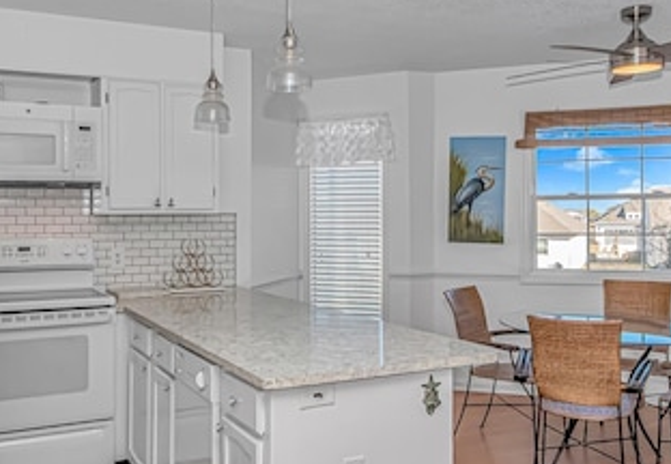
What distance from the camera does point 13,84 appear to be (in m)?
3.88

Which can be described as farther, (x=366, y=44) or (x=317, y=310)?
(x=366, y=44)

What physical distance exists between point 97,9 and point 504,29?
237cm

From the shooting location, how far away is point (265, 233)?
18.5 feet

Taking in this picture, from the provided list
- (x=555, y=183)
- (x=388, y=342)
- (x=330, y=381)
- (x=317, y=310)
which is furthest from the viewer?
(x=555, y=183)

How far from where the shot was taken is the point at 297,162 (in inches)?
232

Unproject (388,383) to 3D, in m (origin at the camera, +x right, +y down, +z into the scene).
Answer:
(0.16, 0.48, 2.31)

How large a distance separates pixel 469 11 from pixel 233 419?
264cm

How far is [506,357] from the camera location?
5.21 m

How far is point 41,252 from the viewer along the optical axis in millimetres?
3898

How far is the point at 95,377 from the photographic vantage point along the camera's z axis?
3.62 m

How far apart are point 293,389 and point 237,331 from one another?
2.18ft

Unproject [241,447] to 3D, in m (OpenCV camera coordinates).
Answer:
(-0.30, 0.68, 2.29)

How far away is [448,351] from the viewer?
96.3 inches

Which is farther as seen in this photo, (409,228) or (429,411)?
(409,228)

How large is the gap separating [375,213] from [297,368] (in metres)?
3.64

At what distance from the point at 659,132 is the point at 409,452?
12.4 ft

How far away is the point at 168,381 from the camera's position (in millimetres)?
2964

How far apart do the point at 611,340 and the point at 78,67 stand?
120 inches

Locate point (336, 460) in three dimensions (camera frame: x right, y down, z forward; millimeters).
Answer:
(-3, 694, 2232)

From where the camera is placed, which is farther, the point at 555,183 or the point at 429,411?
the point at 555,183

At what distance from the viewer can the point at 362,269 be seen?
18.9ft

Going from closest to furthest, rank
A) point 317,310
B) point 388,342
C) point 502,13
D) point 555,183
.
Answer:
1. point 388,342
2. point 317,310
3. point 502,13
4. point 555,183
